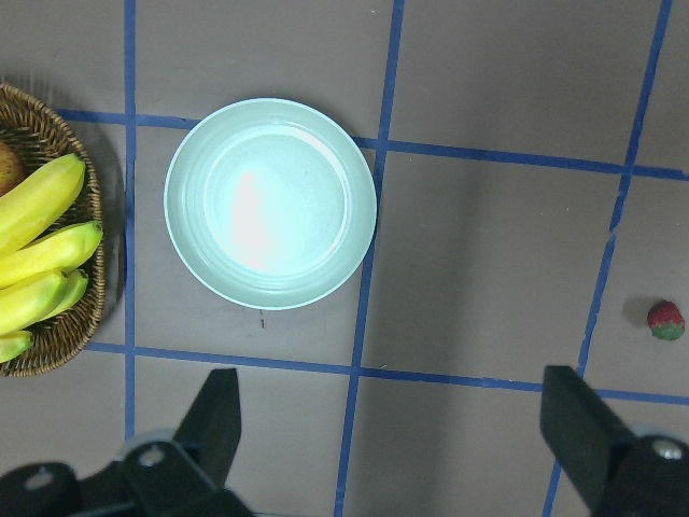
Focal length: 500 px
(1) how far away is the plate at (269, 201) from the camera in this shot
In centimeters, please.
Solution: 47.9 cm
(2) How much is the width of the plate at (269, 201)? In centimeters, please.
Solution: 19.4 cm
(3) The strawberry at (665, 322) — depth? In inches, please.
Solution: 19.4 in
